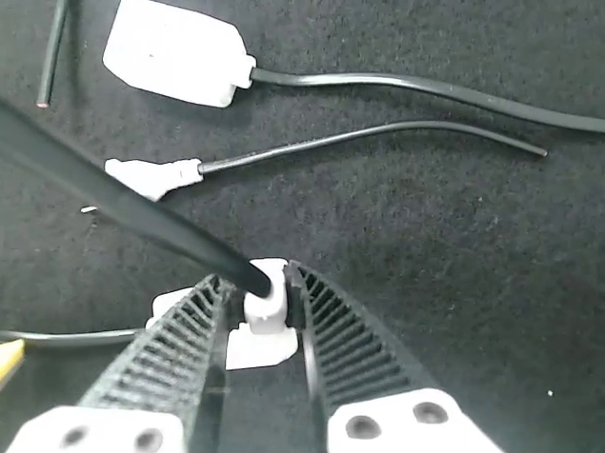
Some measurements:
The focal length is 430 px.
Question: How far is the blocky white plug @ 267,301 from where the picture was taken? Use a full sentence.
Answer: The blocky white plug @ 267,301 appears at a camera distance of 11.6 cm.

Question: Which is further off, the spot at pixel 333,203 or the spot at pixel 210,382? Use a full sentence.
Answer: Of the spot at pixel 333,203 and the spot at pixel 210,382, the more distant from the viewpoint is the spot at pixel 333,203.

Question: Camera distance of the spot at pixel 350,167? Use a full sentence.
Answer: The spot at pixel 350,167 lies at roughly 15.9 cm from the camera.

